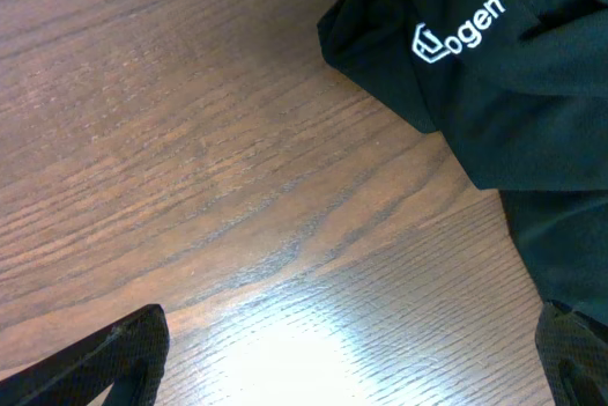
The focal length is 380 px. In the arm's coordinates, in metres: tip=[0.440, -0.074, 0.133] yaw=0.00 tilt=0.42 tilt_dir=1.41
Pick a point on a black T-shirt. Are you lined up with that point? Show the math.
Black T-shirt: at (594, 140)
Spot straight below the gripper: (333, 249)
Offset right in the picture ≈ 0.145 m
Offset up in the picture ≈ 0.067 m
Picture right, in the arm's axes = (cos(yaw), sin(yaw)) = (cos(0.00), sin(0.00)) = (1.000, 0.000)
Picture up, in the arm's axes = (-sin(yaw), cos(yaw)) = (0.000, 1.000)
Move = offset right × picture right + offset up × picture up = 0.145 × (1.000, 0.000) + 0.067 × (0.000, 1.000) = (0.145, 0.067) m
New position = tip + move = (0.440, -0.074) + (0.145, 0.067) = (0.585, -0.007) m
Distance to move = √(0.145² + 0.067²) = 0.160 m
Lined up (within 0.02 m)? 0.160 ≥ 0.02, so no
